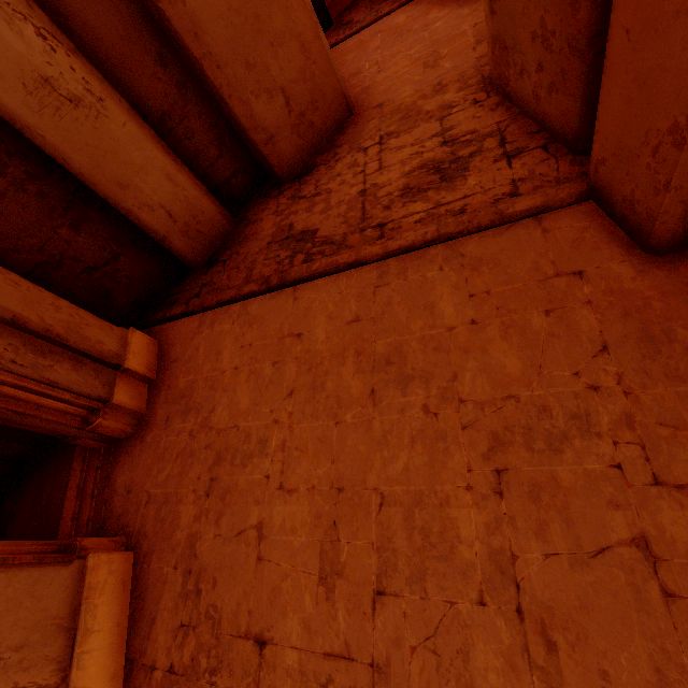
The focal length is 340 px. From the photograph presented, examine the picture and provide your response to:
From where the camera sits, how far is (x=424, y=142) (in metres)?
4.89

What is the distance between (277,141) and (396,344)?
417 cm

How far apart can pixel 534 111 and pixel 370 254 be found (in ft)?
8.18

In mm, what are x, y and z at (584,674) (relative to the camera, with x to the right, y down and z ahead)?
(1380, 1898, 1976)

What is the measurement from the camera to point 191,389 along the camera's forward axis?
463 cm

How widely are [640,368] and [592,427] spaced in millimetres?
570

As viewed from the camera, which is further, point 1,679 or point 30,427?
point 30,427

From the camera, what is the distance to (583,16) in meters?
2.74

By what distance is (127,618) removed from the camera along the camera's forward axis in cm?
345

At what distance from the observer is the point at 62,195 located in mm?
4762

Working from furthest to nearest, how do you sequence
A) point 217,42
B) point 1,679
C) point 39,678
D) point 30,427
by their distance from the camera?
point 217,42
point 30,427
point 39,678
point 1,679

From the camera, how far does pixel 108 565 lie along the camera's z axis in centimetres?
352

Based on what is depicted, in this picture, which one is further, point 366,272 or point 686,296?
point 366,272

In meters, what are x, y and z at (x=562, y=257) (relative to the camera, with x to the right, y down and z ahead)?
(2.03, -0.80, 3.19)

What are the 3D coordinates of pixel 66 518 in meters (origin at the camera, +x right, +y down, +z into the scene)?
(-3.48, 2.19, 4.30)

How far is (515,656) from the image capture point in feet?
6.99

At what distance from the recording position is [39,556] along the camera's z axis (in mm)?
3189

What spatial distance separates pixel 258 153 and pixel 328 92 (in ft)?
4.96

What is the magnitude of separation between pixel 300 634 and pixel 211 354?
336 centimetres

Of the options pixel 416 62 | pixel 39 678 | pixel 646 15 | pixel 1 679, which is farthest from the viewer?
pixel 416 62

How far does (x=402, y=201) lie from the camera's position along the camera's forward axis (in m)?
4.51

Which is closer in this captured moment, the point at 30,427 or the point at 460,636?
the point at 460,636

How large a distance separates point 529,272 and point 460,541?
2.43m
